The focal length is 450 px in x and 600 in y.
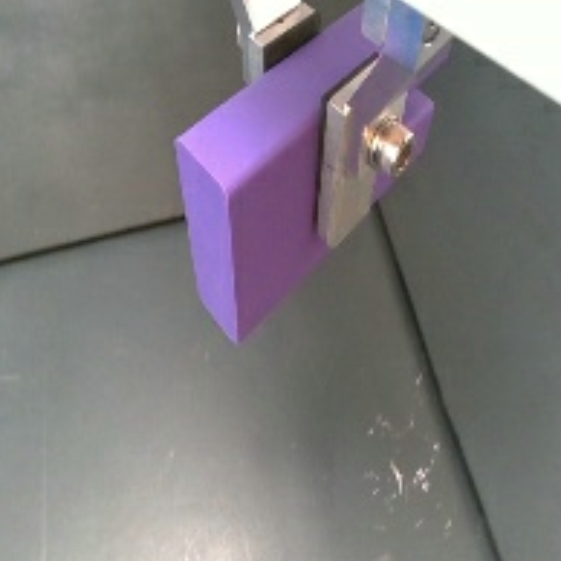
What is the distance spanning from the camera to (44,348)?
305 millimetres

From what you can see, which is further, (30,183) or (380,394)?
(30,183)

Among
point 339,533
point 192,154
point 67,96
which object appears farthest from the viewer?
point 67,96

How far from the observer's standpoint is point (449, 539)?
0.26m

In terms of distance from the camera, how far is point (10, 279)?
326 millimetres

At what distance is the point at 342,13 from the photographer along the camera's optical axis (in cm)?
32.8

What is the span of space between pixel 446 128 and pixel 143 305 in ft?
0.77

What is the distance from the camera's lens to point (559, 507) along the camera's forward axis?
23.3 cm

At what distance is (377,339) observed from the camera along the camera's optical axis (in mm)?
311

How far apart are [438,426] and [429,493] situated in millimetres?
33

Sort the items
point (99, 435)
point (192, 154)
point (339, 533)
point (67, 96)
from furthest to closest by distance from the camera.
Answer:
1. point (67, 96)
2. point (99, 435)
3. point (339, 533)
4. point (192, 154)

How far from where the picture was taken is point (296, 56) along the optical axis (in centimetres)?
14.0

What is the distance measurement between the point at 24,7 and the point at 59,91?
43 mm

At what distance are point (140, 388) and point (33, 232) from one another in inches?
4.75

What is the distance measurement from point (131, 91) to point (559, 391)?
0.30 metres

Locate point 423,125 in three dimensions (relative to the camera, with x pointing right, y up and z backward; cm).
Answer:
(5.7, 4.7, -18.1)

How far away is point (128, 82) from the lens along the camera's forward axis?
0.31m

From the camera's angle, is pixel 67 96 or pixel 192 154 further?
pixel 67 96

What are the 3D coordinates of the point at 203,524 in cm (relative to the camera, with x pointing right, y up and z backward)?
(-4.5, -10.7, -26.2)

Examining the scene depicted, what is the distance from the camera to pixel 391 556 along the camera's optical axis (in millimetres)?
257

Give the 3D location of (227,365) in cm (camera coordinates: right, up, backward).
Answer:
(-3.6, -4.3, -30.2)

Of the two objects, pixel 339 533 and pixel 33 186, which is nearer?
pixel 339 533
